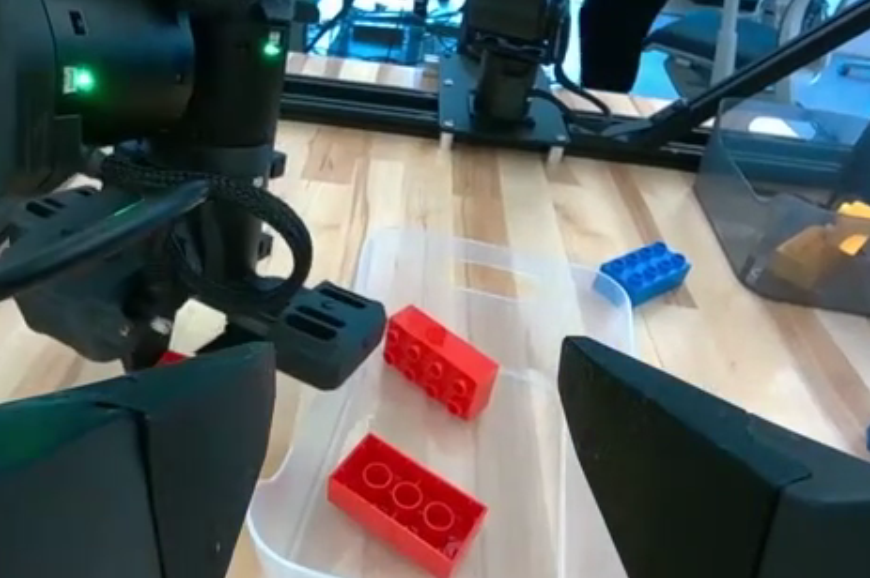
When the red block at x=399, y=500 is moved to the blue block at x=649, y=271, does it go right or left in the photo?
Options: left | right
right
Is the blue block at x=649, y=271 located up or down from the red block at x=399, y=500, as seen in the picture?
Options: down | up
up
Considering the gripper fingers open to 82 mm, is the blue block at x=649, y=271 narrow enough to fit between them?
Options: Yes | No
Yes
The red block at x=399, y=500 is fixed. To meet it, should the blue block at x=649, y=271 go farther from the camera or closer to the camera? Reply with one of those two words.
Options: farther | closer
closer
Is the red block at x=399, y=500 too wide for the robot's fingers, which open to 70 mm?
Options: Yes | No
No
